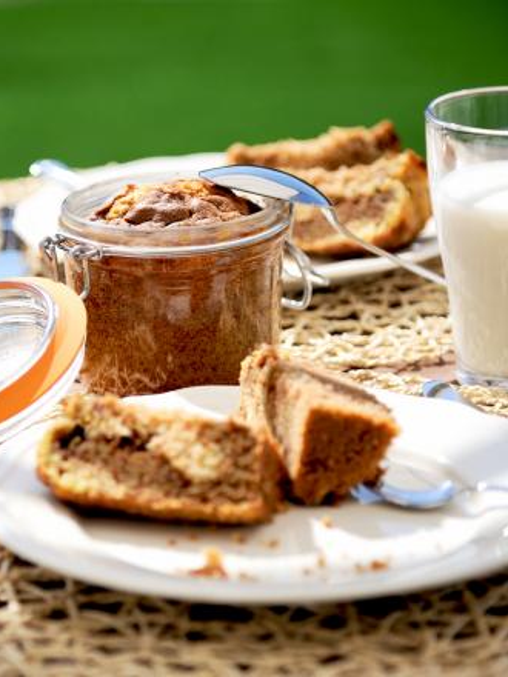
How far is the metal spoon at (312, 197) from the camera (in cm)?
89.4
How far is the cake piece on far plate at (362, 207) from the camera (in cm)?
103.5
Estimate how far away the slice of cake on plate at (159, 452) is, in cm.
75.9
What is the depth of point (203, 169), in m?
1.050
